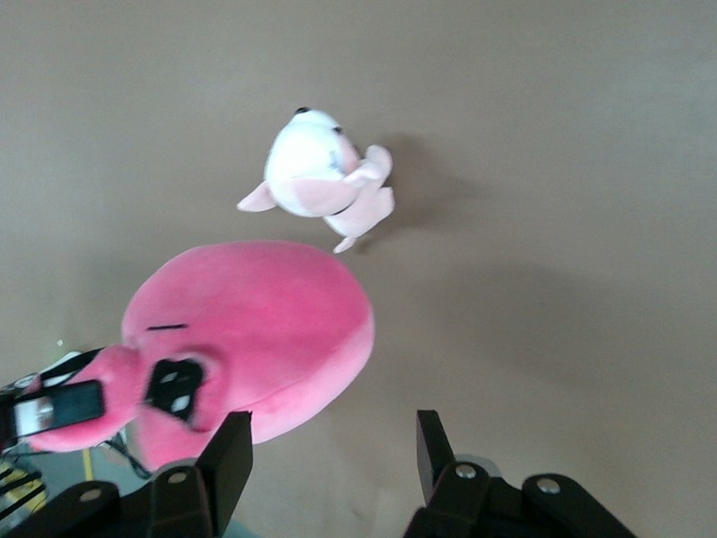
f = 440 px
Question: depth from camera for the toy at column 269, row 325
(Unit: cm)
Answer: 26.4 cm from the camera.

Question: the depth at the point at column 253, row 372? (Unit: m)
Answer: Approximately 0.247 m.

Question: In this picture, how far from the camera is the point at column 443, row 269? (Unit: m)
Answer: That's 0.579 m.

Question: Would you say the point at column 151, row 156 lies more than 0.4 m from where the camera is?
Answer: yes

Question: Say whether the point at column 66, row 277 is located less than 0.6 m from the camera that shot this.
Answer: no

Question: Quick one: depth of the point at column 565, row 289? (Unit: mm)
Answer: Roughly 523 mm from the viewpoint.

